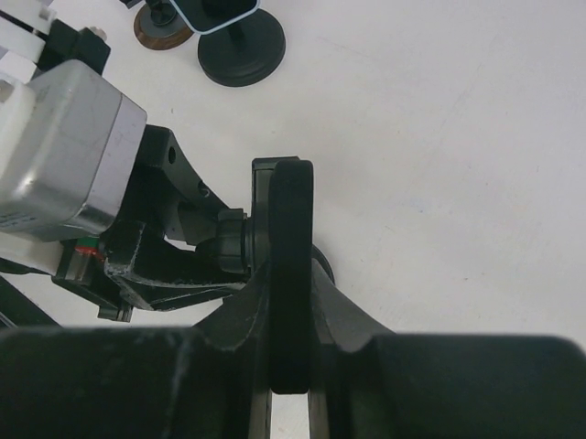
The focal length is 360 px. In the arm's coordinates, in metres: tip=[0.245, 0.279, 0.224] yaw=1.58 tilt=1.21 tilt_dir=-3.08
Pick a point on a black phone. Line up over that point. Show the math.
Black phone: pixel (291, 274)
Spot straight below the gripper: (290, 266)
Offset right in the image ~ 0.006 m
Offset up in the image ~ -0.010 m
Image right, in the arm's axes = (cos(yaw), sin(yaw)) = (cos(1.58), sin(1.58)) = (-0.009, 1.000)
Image up, in the arm's axes = (-sin(yaw), cos(yaw)) = (-1.000, -0.009)
Move = offset right * image right + offset up * image up = 0.006 * (-0.009, 1.000) + (-0.010) * (-1.000, -0.009) = (0.010, 0.006) m
New position = tip + move = (0.245, 0.279) + (0.010, 0.006) = (0.255, 0.285) m
Length of the move = sqrt(0.010**2 + 0.006**2) = 0.012 m
Lined up to begin with (within 0.02 m)? 0.012 < 0.02, so yes
